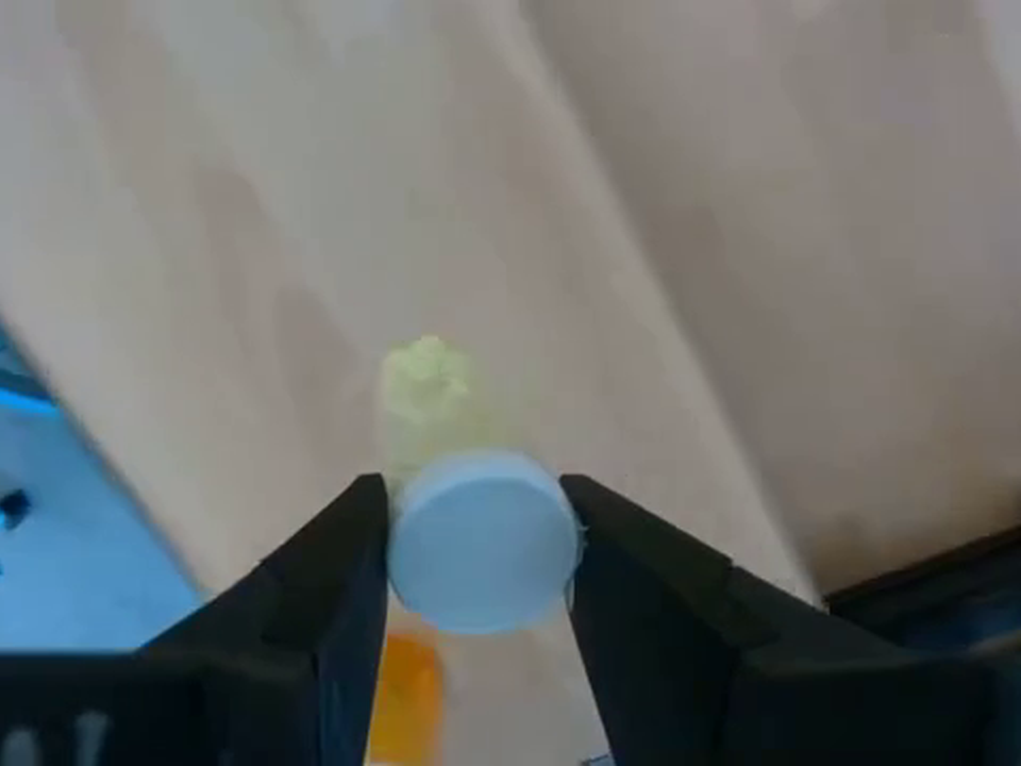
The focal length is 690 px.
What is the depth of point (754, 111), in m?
0.223
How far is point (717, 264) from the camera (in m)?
0.241
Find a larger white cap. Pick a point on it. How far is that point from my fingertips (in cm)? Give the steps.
Where the fingertips would meet: pixel (483, 496), depth ~ 10.9 cm
Larger white cap: pixel (486, 545), depth ~ 8.7 cm
Ahead = object depth - fingertip depth = 8.7 - 10.9 = -2.2 cm
Right of the fingertips ~ -0.2 cm
Down from the fingertips ~ 0.2 cm
Distance = sqrt(ahead**2 + right**2 + down**2) = sqrt((-2.2)**2 + (-0.2)**2 + 0.2**2) = 2.2 cm
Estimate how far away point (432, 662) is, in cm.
25.1
